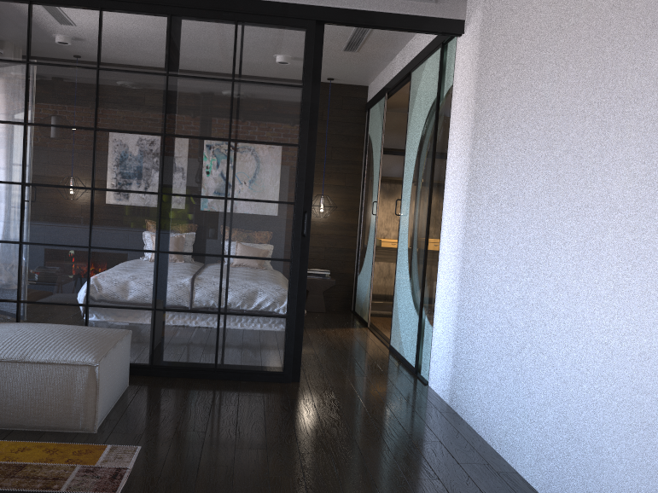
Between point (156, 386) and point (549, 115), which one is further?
point (156, 386)

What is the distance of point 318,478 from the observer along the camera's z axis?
3187 millimetres

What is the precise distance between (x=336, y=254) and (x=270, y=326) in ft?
14.2

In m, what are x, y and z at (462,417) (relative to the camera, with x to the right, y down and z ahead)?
(0.78, 1.00, 4.39)

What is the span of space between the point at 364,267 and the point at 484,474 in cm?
509

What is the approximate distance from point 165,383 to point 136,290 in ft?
2.09

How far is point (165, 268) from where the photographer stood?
4.89 m

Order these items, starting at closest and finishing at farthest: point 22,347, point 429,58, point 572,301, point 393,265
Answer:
1. point 572,301
2. point 22,347
3. point 429,58
4. point 393,265

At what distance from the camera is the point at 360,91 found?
920 cm

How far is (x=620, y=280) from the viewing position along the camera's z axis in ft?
8.74

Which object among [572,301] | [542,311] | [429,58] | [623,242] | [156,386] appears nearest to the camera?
[623,242]

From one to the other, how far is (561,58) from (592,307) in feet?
3.79

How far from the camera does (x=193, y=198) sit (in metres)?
4.89

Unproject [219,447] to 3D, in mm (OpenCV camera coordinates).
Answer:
(-514, 945, 3519)

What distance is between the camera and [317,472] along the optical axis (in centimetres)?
326

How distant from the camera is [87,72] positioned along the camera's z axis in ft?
15.7

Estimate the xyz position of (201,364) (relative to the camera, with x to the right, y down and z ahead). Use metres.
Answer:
(-0.84, 0.78, 4.94)

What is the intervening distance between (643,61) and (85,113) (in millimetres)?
3398

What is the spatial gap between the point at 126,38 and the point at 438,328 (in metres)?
2.75

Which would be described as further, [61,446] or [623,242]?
[61,446]

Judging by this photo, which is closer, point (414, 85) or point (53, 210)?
point (53, 210)

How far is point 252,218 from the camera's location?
16.2 ft

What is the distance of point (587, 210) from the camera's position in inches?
117
